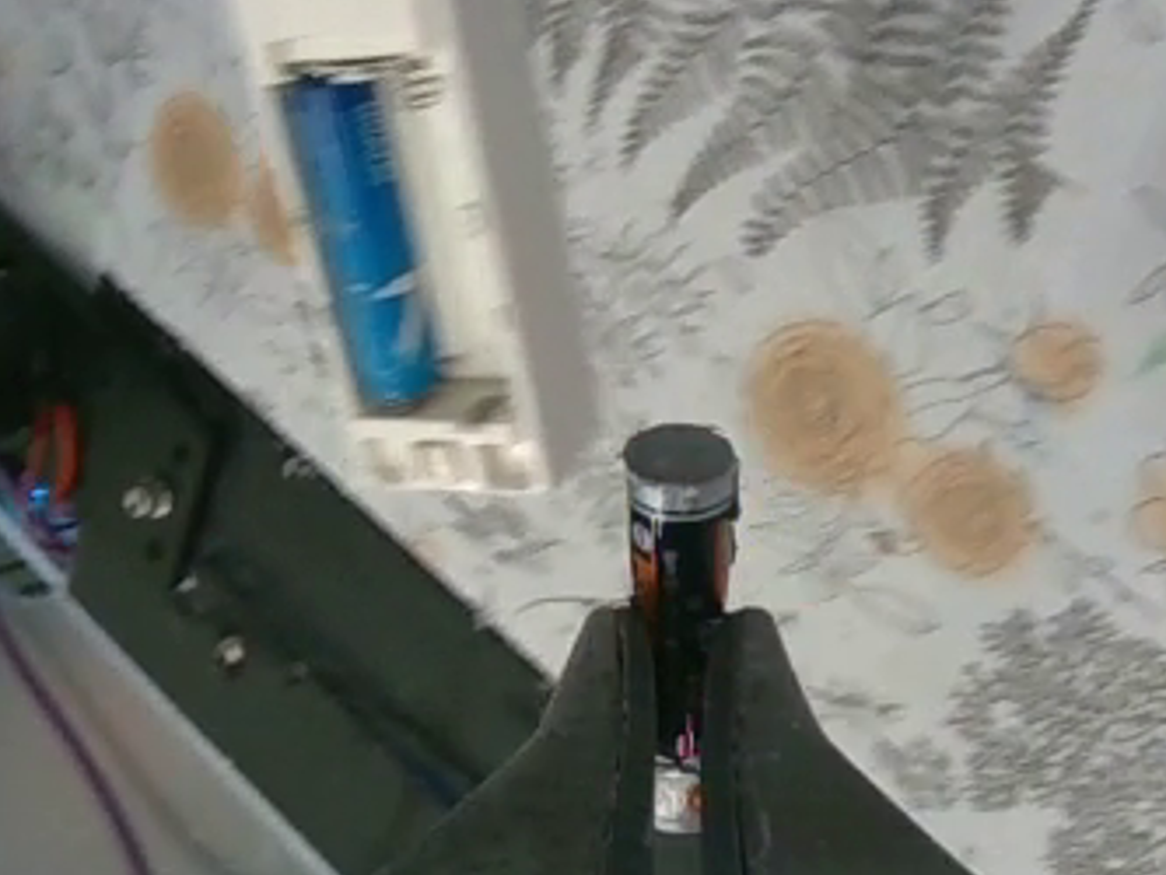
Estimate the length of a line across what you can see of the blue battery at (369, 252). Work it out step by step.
True size ≈ 4.3 cm
Endpoints: (327, 75), (407, 409)
Size in pixels = sqrt((407 - 327)^2 + (409 - 75)^2) = 343 px
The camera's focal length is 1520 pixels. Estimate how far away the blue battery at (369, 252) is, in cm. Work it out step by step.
Distance from the camera = focal length * true size / size in pixels = 1520 * 4.3 / 343 = 19.1 cm
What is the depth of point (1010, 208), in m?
0.306
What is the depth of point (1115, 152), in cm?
29.1
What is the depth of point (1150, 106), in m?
0.286
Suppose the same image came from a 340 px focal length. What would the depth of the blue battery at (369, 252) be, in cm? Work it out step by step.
Distance from the camera = focal length * true size / size in pixels = 340 * 4.3 / 343 = 4.3 cm
